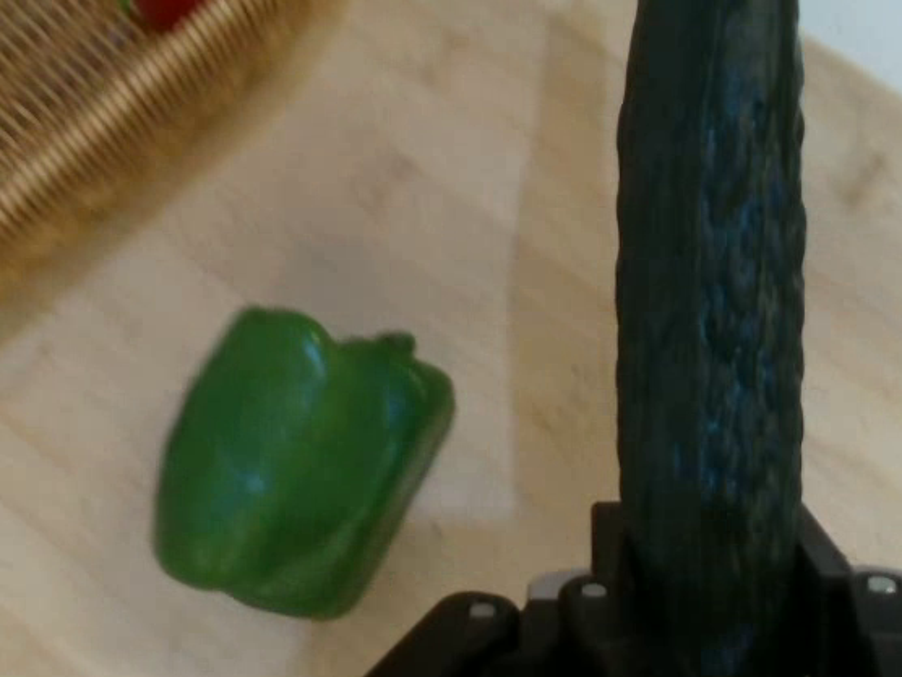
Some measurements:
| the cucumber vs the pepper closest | cucumber |
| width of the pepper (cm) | 6.8 |
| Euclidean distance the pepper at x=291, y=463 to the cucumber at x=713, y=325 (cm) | 14.3 |
